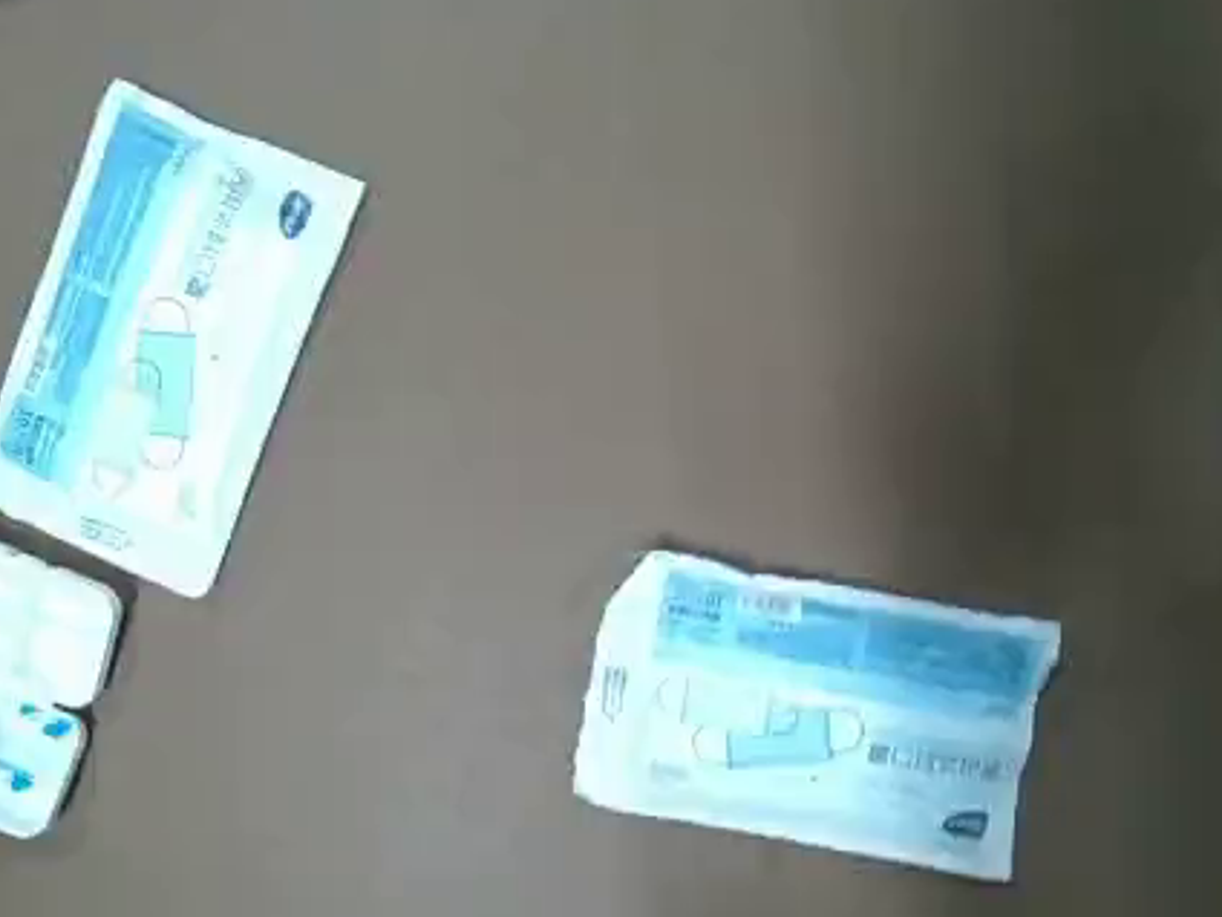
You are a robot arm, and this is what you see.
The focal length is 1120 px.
[request] How much distance separates the camera from the lid located at [12, 618]?
A) 0.191 metres
B) 0.623 metres
C) 1.123 metres
D) 0.345 metres
[reply] B
[request] Whats the length of the blue-printed packet located at [197, 243]
A) 0.867 metres
B) 0.457 metres
C) 0.127 metres
D) 0.240 metres
[reply] D
[request] How much is the distance from the lid located at [12, 618] to the blue-printed packet located at [197, 243]?
A) 0.123 metres
B) 0.232 metres
[reply] B
